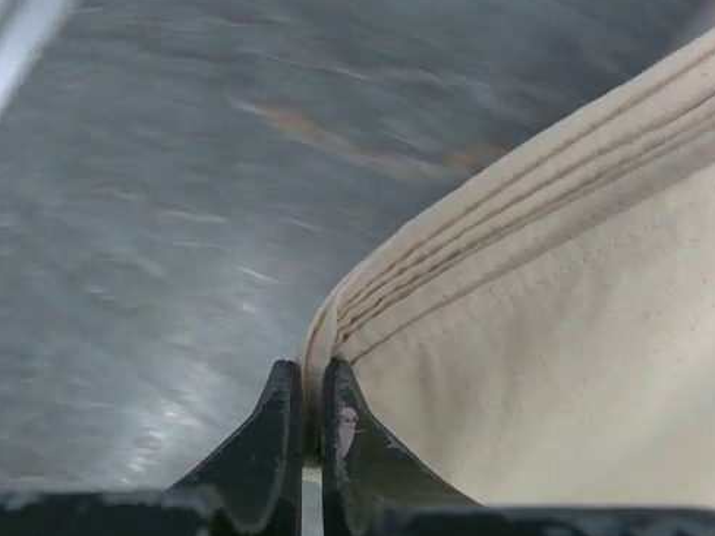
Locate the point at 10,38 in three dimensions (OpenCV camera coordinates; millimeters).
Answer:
(-150, -99, 269)

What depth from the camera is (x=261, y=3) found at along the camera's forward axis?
0.27m

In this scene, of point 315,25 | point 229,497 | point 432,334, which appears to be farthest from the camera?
point 315,25

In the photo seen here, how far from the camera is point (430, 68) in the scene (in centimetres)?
26.8

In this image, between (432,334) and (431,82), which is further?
(431,82)

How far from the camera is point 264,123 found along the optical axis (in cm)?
26.8

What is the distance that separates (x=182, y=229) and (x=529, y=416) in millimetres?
160

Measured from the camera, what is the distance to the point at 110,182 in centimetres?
26.8

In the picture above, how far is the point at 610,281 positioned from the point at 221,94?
17.2cm

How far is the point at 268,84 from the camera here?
268 mm

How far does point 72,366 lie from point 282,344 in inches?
3.67

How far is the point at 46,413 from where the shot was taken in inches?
10.59

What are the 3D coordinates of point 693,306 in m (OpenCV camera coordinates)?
(0.123, 0.014, 0.237)

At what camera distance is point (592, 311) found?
0.774 ft

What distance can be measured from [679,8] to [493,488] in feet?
0.68

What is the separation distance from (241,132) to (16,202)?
4.05 inches

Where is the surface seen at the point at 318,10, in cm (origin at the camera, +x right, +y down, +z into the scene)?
(-1.7, -10.7, 26.8)

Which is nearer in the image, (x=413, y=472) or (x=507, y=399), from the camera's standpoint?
(x=413, y=472)

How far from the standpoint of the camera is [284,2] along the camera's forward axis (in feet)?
0.88

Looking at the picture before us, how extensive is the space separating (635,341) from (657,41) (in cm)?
12.5

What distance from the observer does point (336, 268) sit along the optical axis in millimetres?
268

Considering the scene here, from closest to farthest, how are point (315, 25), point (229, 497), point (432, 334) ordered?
point (229, 497) → point (432, 334) → point (315, 25)
